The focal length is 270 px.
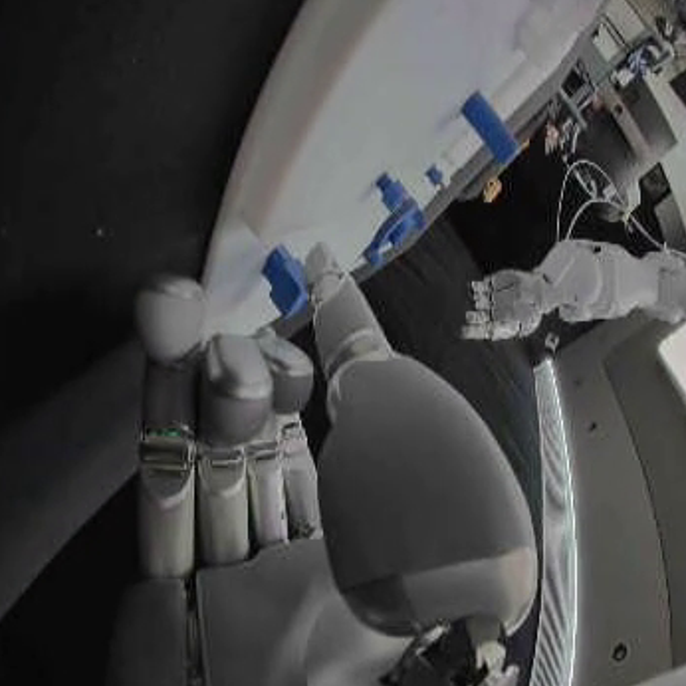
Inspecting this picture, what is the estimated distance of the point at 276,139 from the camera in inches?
2.55

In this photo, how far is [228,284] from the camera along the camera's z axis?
11.7 centimetres

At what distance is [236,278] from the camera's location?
0.120 metres

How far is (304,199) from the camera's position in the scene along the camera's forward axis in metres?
0.087

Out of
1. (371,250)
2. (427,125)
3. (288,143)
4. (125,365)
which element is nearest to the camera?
(288,143)

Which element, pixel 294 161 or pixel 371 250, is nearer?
pixel 294 161

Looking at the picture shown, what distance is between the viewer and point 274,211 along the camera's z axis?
0.078 metres

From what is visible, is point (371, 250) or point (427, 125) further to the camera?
point (371, 250)

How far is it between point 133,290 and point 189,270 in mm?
24

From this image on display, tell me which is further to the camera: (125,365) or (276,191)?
(125,365)

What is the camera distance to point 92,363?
7.3 cm

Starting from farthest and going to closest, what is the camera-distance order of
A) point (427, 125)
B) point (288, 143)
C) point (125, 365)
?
point (427, 125)
point (125, 365)
point (288, 143)

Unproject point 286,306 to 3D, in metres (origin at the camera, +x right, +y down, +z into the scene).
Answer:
(-0.028, -0.015, 0.130)

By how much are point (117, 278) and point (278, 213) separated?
5.3 centimetres

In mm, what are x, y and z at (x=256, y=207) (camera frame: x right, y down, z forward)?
(-26, -34, 76)

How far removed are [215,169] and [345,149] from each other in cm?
4.2

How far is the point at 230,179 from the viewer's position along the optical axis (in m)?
0.075

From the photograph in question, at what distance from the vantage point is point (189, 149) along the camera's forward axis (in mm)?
57

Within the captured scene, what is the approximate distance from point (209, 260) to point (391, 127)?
8.1 centimetres

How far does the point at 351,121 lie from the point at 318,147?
0.042 ft

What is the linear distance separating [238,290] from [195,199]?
0.202 feet

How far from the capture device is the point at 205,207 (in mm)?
77

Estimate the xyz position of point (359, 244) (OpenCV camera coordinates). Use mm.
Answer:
(19, -87, 291)
